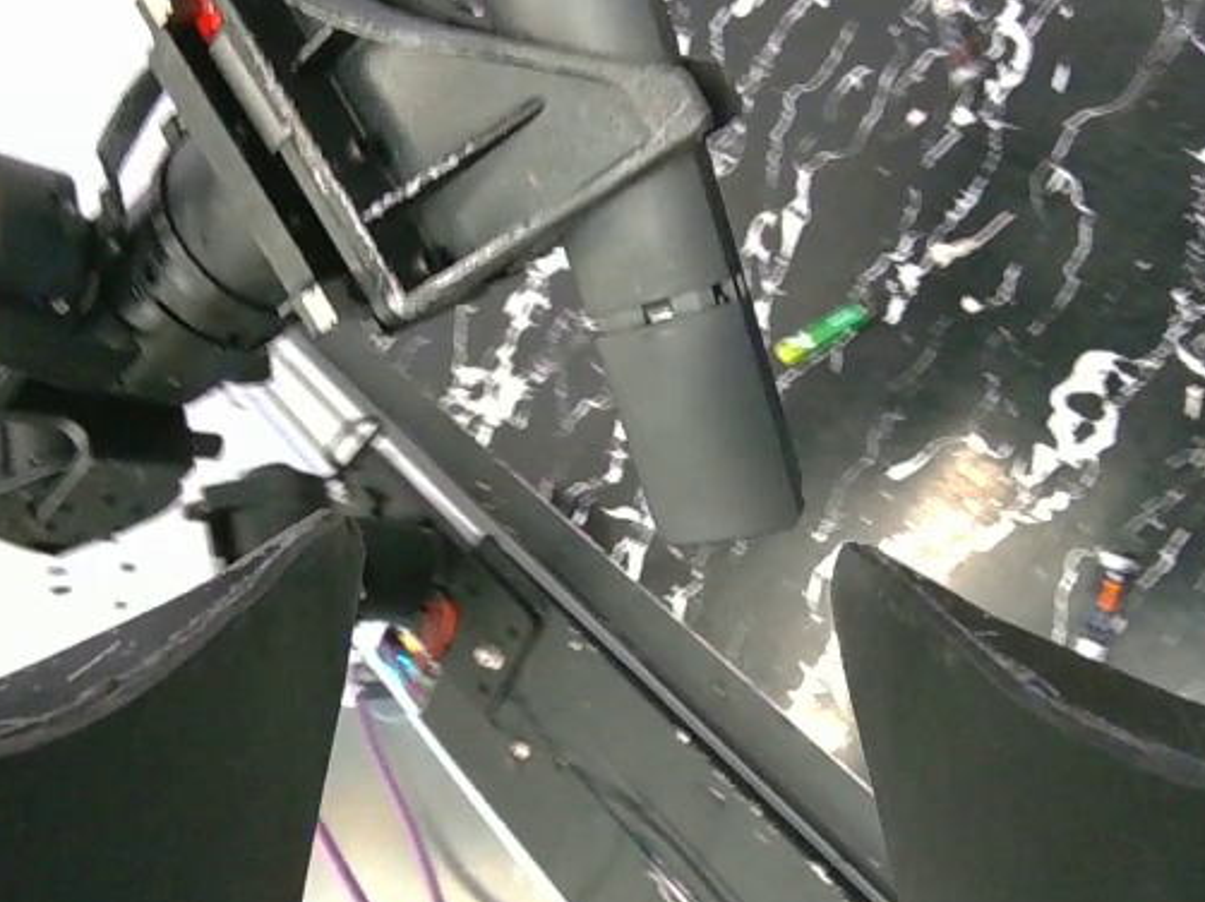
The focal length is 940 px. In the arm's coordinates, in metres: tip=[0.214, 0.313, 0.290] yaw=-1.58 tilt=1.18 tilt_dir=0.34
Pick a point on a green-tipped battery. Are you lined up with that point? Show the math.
Green-tipped battery: at (843, 320)
Going straight down, the gripper lands at: (1065, 597)
Gap right in the picture ≈ -0.077 m
Gap up in the picture ≈ 0.124 m
Picture right, in the arm's axes = (cos(yaw), sin(yaw)) = (cos(-1.58), sin(-1.58)) = (-0.009, -1.000)
Picture up, in the arm's axes = (-sin(yaw), cos(yaw)) = (1.000, -0.009)
Move = gap right * picture right + gap up * picture up = -0.077 * (-0.009, -1.000) + 0.124 * (1.000, -0.009) = (0.125, 0.076) m
New position = tip + move = (0.214, 0.313) + (0.125, 0.076) = (0.339, 0.389) m
Distance to move = sqrt(0.125^2 + 0.076^2) = 0.146 m
Lined up (within 0.02 m)? 0.146 >= 0.02, so no
